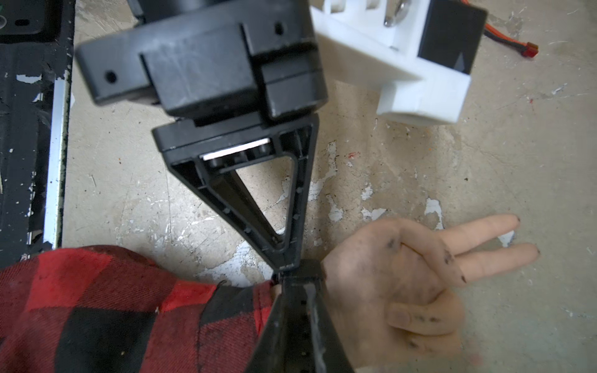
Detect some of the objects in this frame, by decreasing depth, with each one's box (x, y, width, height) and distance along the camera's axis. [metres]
- red cable connector: [521, 42, 18, 16]; 0.226 m
- white plastic bracket: [311, 0, 159, 125]; 0.082 m

